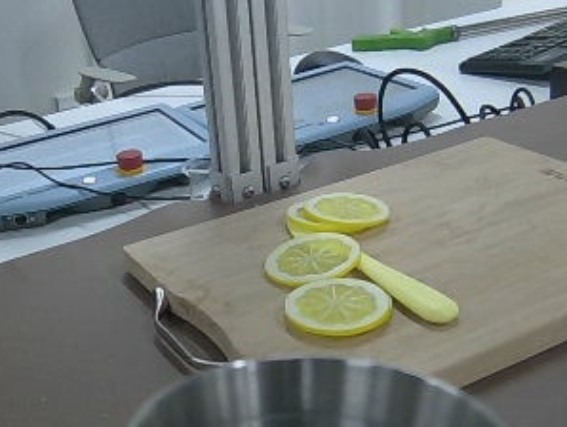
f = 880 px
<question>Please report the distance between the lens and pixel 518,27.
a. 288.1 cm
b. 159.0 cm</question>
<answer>b</answer>
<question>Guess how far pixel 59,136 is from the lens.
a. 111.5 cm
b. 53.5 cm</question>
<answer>a</answer>
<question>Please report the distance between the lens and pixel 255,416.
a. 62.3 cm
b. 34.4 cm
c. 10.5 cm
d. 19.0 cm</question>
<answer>d</answer>
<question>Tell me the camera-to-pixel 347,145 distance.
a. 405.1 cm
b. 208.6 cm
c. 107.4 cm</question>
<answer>c</answer>
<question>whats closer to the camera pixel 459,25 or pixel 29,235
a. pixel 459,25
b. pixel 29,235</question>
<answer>b</answer>
